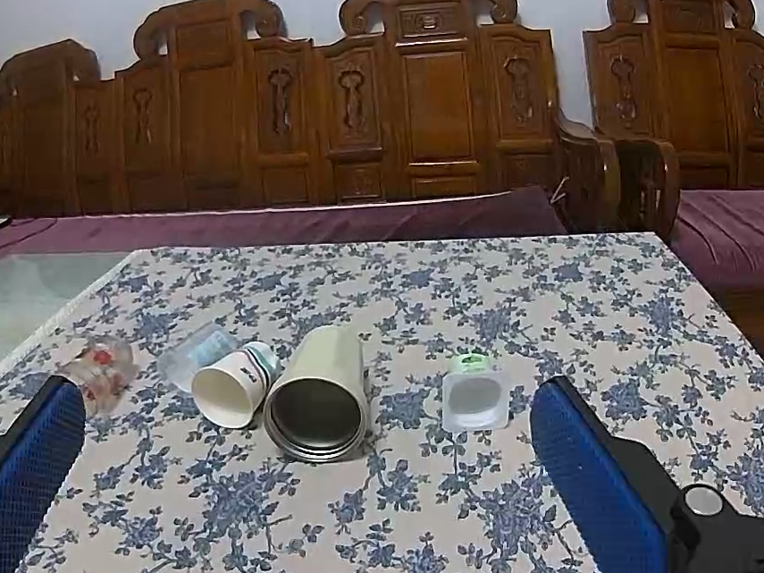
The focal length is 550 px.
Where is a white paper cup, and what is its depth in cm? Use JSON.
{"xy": [230, 385], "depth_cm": 52.4}
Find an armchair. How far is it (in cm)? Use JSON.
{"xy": [758, 200], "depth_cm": 112.6}
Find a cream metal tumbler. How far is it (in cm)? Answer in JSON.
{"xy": [320, 399], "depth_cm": 49.1}
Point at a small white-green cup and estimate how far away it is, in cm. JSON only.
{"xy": [474, 392], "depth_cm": 47.0}
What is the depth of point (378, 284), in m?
0.807
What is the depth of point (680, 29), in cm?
127.6
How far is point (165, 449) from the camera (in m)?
0.507
